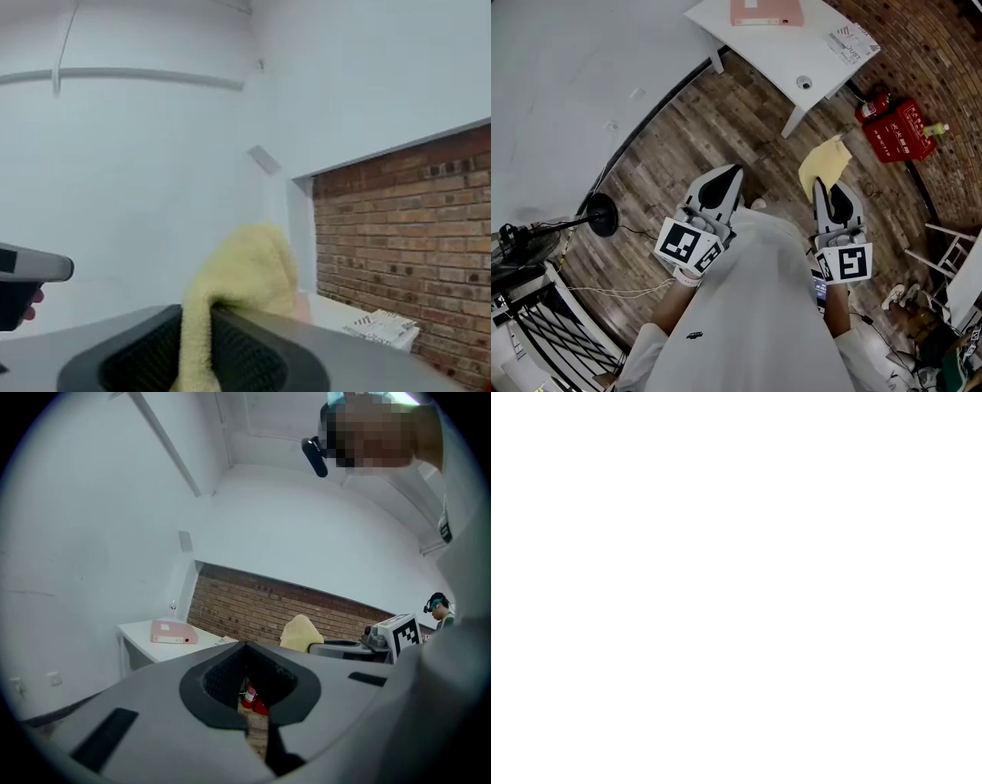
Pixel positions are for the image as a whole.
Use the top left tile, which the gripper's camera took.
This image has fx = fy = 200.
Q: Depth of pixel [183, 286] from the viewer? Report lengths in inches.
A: 41.4 inches
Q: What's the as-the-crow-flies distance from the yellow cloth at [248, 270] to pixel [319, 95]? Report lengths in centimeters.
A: 116.1 centimeters
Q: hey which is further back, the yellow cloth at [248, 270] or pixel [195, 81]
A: pixel [195, 81]
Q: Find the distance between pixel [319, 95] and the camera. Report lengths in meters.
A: 1.043 meters
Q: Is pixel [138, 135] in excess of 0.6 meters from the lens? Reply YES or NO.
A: YES
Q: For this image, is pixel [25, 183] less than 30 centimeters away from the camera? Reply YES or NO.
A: NO
